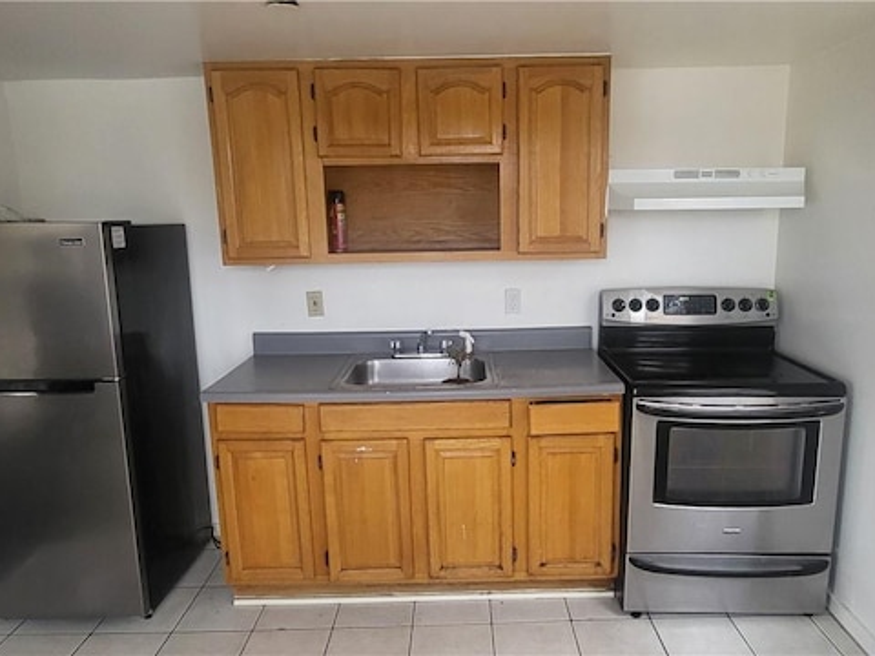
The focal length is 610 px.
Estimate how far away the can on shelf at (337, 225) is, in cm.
259.2
